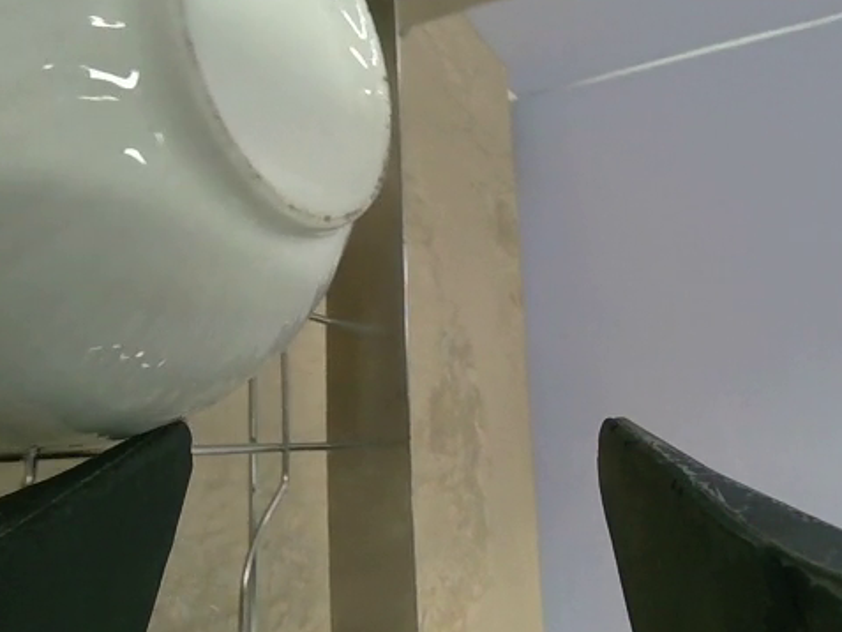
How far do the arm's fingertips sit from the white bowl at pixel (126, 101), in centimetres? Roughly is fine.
9 cm, roughly.
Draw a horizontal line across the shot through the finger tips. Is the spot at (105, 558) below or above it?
In the shot, the spot at (105, 558) is below the finger tips.
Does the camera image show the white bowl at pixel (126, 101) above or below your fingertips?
The white bowl at pixel (126, 101) appears above the fingertips in the camera image.
